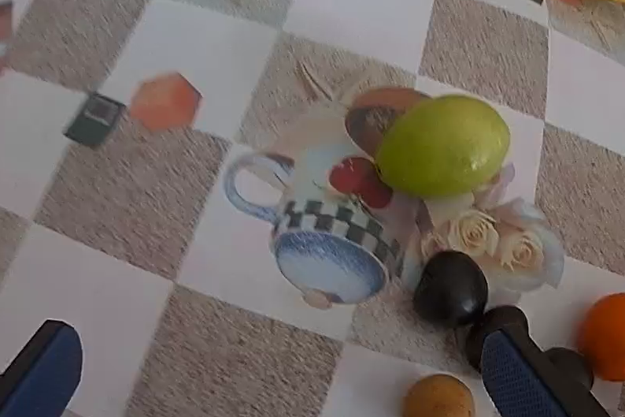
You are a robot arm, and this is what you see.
- Set the gripper width for the green mango at (446, 144): how wide is it?
- Roughly 3.6 cm.
- Tell me how far it is between the orange at (621, 329) and the small brown round fruit at (437, 411).
- Roughly 8.2 cm.
- The orange at (621, 329) is how far from the camera?
- Roughly 14.5 cm.
